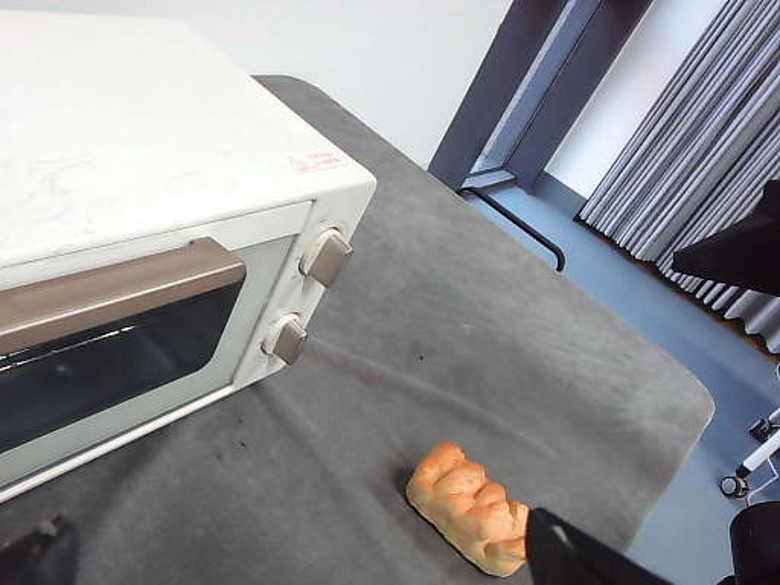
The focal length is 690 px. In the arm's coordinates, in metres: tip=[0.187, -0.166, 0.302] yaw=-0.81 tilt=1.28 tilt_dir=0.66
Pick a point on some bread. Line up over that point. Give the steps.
Bread: pixel (471, 508)
Where the gripper would land: below the picture
Gap right in the picture: about 0.208 m
Gap up in the picture: about 0.258 m
Picture right, in the arm's axes = (cos(yaw), sin(yaw)) = (cos(-0.81), sin(-0.81)) = (0.689, -0.724)
Picture up, in the arm's axes = (-sin(yaw), cos(yaw)) = (0.724, 0.689)
Move = gap right * picture right + gap up * picture up = 0.208 * (0.689, -0.724) + 0.258 * (0.724, 0.689) = (0.330, 0.027) m
New position = tip + move = (0.187, -0.166) + (0.330, 0.027) = (0.517, -0.139) m
Length of the move = sqrt(0.330^2 + 0.027^2) = 0.331 m
Lined up to begin with (within 0.02 m)? 0.331 >= 0.02, so no
